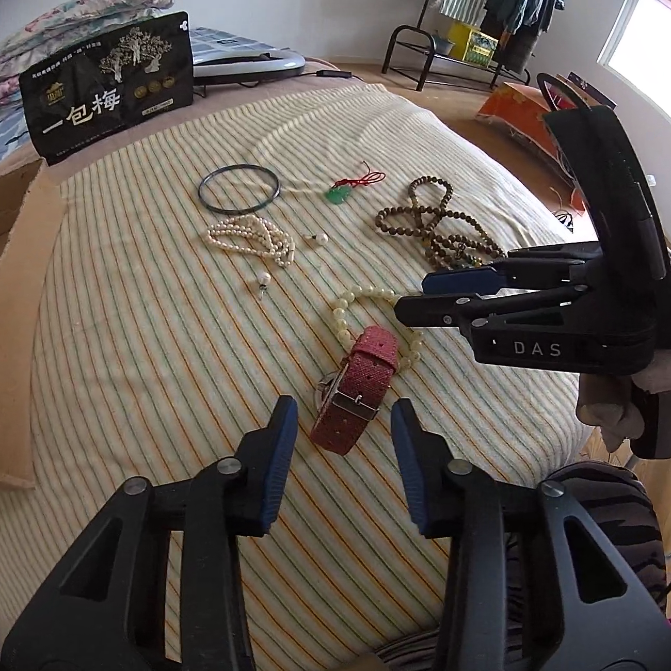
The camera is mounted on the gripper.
- the red watch major axis length: 63 millimetres
- the yellow striped bedspread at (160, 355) compared to the red watch, nearer: The red watch
- required jaw opening for the red watch: 21 millimetres
